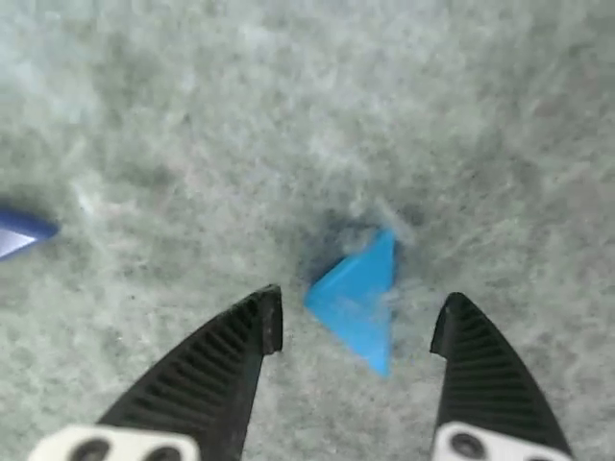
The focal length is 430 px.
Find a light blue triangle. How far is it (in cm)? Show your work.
Position in the image: (359, 303)
Opposite edges: (305, 297), (384, 301)
Size in pixels = sqrt((384 - 305)**2 + (301 - 297)**2) = 79 px
Real size ~ 2.3 cm
Depth = focal length * real size / size in pixels = 430 * 2.3 / 79 = 12.5 cm
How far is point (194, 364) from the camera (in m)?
0.10
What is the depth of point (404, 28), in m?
0.10
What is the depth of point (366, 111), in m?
0.11
